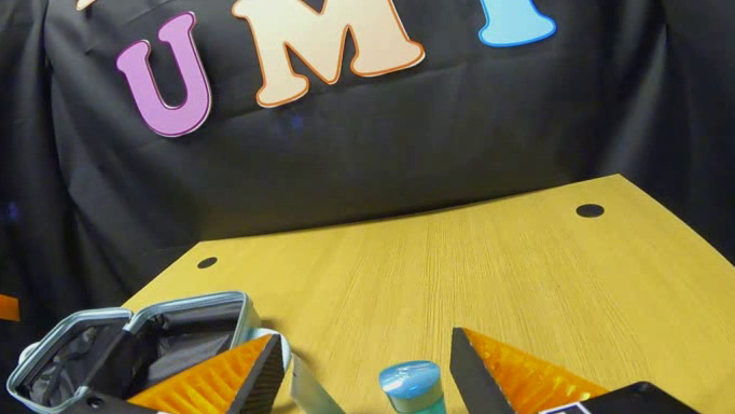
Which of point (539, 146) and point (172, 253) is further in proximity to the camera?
point (172, 253)

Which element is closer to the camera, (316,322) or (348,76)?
(316,322)

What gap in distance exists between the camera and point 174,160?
32.42 inches

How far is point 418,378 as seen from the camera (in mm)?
211

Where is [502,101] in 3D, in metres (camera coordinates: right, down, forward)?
(0.282, -0.244, 0.654)

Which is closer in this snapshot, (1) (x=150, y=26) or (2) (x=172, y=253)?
(1) (x=150, y=26)

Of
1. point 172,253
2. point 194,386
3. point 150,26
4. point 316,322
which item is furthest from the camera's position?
point 172,253

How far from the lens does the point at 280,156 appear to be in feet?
2.555

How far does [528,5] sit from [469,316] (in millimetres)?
690

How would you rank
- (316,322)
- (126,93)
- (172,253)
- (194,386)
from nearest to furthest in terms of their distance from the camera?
(194,386) → (316,322) → (126,93) → (172,253)

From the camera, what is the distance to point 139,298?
71.0 cm

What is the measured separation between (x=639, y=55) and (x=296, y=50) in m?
0.799

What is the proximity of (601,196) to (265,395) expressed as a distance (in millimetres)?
718

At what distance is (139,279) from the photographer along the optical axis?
1041 millimetres

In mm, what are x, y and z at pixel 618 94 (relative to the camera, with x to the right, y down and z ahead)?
(570, -279, 597)

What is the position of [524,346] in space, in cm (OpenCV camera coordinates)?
(18.4, 18.8, 35.0)

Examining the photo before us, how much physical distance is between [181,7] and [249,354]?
0.929m

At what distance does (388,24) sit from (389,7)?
0.154 ft

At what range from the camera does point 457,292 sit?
490 mm

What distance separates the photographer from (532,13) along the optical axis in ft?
1.861

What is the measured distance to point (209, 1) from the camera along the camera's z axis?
25.35 inches

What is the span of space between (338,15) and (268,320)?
0.696m

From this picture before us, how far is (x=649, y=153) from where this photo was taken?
0.623 metres
